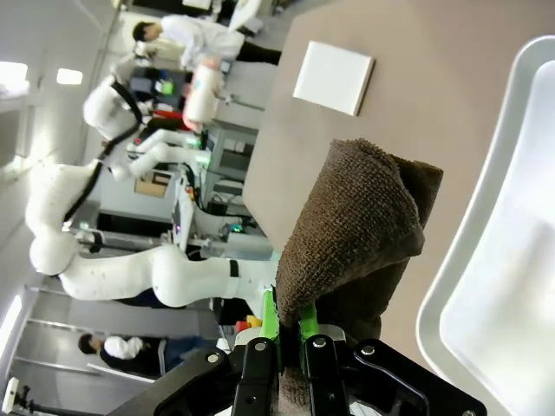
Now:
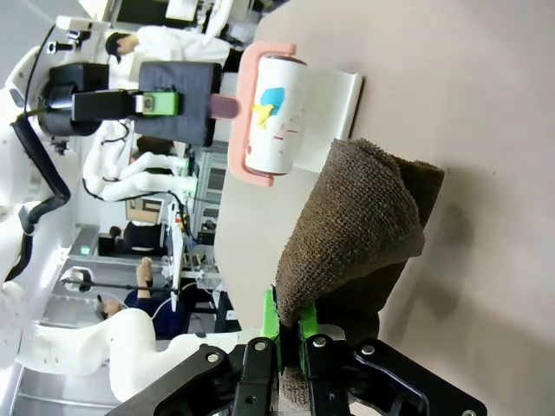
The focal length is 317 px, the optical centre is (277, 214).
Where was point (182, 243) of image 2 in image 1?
[192, 212]
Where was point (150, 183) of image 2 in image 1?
[168, 154]
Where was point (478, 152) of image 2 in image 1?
[431, 94]
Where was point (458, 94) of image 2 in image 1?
[424, 68]
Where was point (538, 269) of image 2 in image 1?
[458, 138]
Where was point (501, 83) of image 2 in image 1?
[444, 62]
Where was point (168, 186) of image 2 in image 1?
[184, 158]
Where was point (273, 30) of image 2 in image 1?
[308, 26]
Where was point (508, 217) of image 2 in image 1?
[444, 119]
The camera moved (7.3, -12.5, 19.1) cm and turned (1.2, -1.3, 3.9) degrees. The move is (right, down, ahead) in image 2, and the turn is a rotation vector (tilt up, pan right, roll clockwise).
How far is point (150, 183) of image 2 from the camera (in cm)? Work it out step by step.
In image 1: (168, 154)
Lens distortion: too large to triangulate
Depth: about 191.3 cm
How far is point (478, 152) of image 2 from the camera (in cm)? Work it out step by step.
In image 1: (431, 94)
Lens distortion: too large to triangulate
Depth: about 16.8 cm
